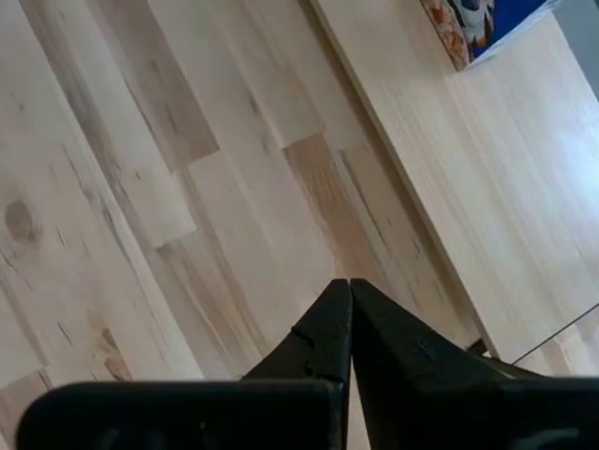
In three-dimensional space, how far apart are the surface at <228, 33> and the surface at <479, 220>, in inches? About 10.2 in apart.
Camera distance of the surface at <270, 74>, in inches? About 13.7 in from the camera.
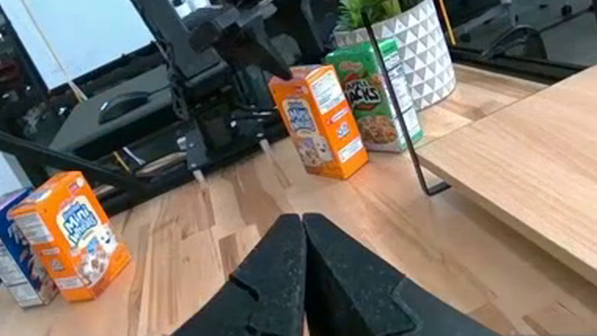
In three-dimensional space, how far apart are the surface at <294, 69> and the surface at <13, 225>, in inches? About 14.1 in apart.
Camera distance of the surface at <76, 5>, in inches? About 105.1 in from the camera.
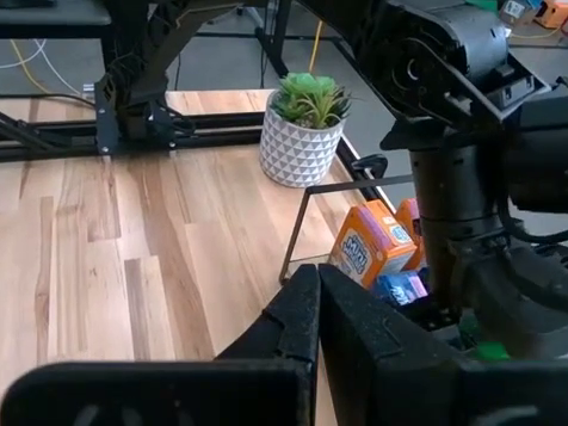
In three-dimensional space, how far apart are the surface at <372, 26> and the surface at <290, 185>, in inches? About 17.4 in apart.
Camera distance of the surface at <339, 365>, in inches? About 3.2 in from the camera.
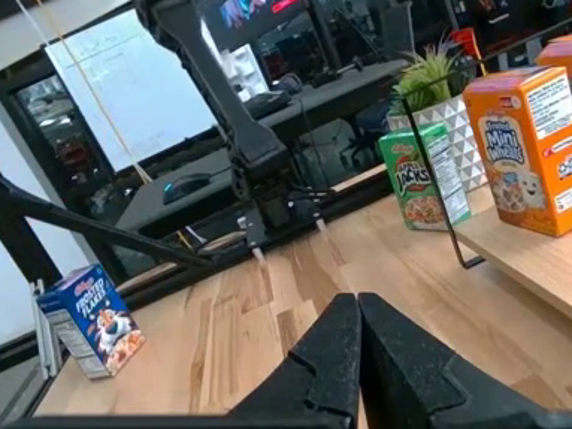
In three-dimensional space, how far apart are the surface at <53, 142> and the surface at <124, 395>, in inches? About 105.1 in apart.
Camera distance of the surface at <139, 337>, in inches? About 25.5 in from the camera.
